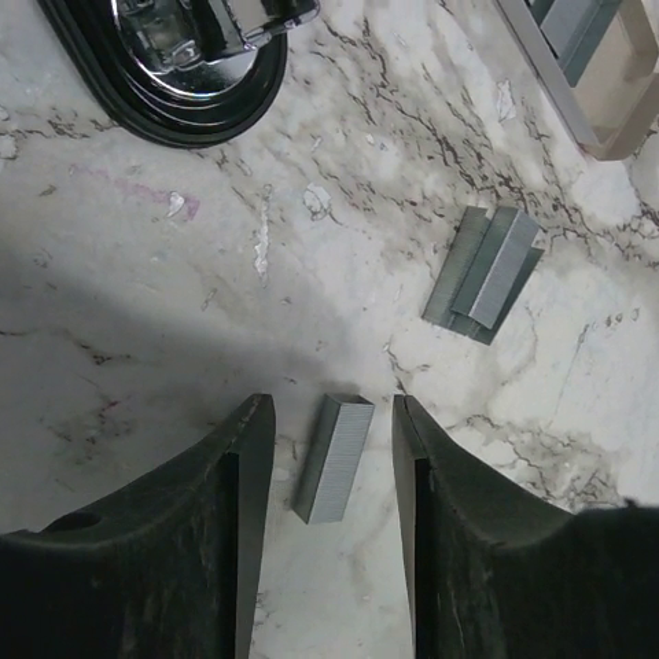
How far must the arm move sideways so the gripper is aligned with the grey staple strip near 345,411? That's 0.1 in to the right.
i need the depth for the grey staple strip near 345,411 The depth is 6.3 in.
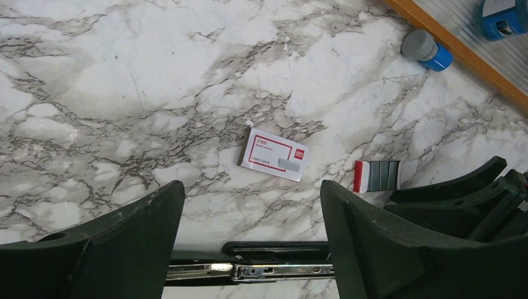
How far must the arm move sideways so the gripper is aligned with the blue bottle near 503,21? That's 12.5 in to the right.
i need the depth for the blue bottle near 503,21 The depth is 13.7 in.
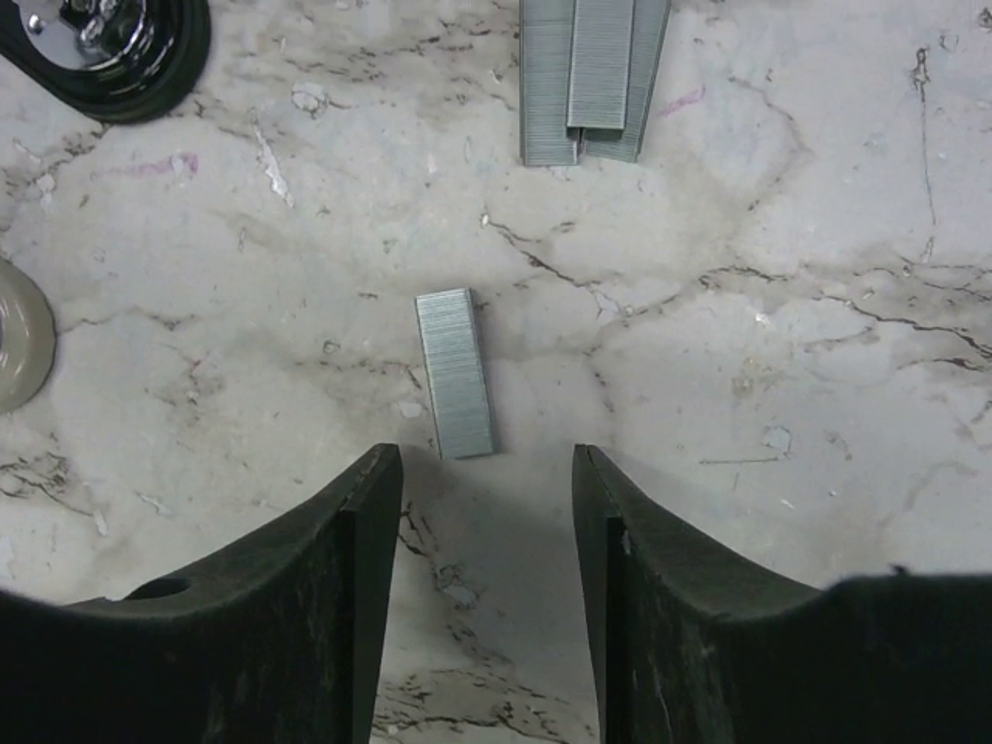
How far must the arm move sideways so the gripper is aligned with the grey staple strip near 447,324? That's 0.4 in to the left.
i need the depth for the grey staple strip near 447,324 The depth is 5.8 in.
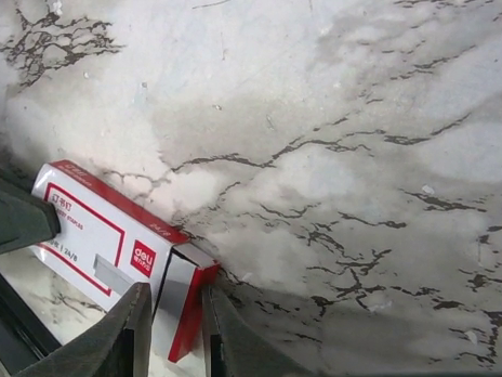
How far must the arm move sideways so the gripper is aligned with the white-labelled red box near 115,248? That's 0.9 in to the left.
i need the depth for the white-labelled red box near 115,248 The depth is 6.5 in.
